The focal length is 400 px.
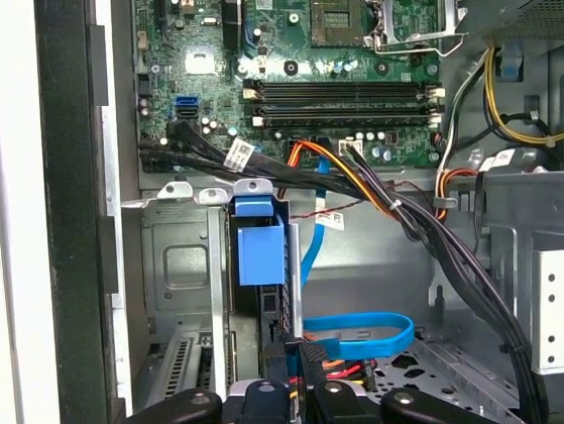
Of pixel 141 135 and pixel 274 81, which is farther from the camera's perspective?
pixel 274 81

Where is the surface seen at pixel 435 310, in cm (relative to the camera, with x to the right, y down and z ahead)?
(13.5, 8.7, 35.9)

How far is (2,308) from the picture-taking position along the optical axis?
0.314 m

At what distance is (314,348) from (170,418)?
0.074 m

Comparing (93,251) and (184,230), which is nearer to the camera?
(93,251)

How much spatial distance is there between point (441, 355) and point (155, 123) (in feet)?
0.942

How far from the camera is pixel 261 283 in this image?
7.14 inches

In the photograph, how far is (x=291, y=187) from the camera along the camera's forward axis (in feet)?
0.869

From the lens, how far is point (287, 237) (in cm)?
19.4

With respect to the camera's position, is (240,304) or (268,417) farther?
(240,304)

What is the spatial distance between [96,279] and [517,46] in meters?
0.355

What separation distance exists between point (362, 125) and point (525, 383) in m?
0.203

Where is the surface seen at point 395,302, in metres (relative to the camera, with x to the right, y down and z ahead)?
(0.099, 0.080, 0.357)

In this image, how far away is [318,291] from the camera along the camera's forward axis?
1.143 ft

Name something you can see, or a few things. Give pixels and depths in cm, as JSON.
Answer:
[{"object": "grey drive cage", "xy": [183, 262], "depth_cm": 32.6}, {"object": "green motherboard", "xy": [290, 71], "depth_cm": 31.7}, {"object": "blue-edged disk", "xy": [258, 247], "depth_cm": 18.0}]

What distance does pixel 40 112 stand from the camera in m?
0.148

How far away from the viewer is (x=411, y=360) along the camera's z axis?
1.023ft

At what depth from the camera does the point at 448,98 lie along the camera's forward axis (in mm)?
345
